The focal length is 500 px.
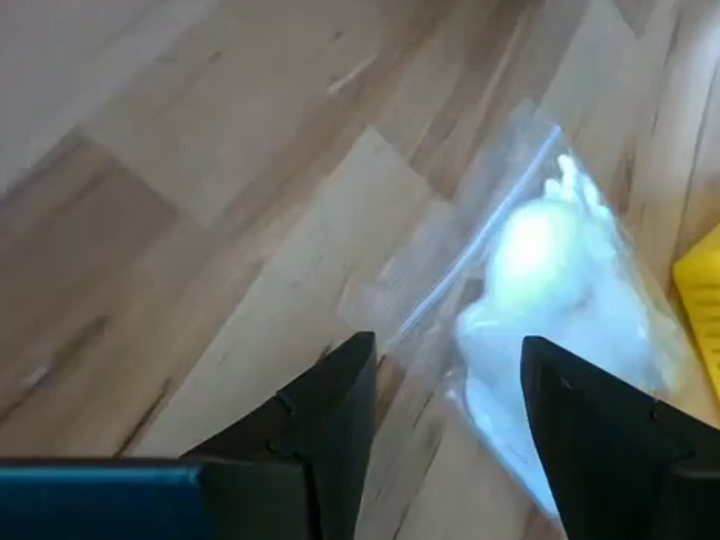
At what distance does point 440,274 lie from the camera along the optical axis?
13.1cm

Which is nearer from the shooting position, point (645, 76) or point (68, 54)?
point (68, 54)

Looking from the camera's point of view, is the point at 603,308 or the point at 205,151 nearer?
the point at 205,151

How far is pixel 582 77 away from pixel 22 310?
7.37 inches

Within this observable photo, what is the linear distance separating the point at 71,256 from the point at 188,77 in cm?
4.4

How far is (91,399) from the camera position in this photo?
9.1cm

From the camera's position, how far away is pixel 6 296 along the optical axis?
0.088m

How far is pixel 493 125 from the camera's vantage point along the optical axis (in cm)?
15.4

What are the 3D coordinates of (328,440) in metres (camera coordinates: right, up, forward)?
(-0.004, -0.023, 0.066)

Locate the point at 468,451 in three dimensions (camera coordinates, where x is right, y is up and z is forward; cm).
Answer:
(2.9, -4.9, 13.0)

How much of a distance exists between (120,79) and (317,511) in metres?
0.088

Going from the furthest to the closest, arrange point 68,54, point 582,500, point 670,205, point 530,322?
point 670,205, point 530,322, point 68,54, point 582,500

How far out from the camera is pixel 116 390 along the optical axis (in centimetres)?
9.4

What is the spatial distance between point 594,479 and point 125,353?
0.272ft

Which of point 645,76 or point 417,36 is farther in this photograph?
point 645,76

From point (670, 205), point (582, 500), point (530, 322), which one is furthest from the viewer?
point (670, 205)

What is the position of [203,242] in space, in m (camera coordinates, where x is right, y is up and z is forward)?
(-0.032, 0.006, 0.105)

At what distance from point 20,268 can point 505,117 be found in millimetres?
133

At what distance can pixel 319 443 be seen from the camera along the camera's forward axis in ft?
0.206

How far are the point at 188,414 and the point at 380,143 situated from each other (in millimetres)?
79

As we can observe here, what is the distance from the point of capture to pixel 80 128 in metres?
0.097

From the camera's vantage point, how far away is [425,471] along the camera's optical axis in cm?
12.3

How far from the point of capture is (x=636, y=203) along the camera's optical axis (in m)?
0.189
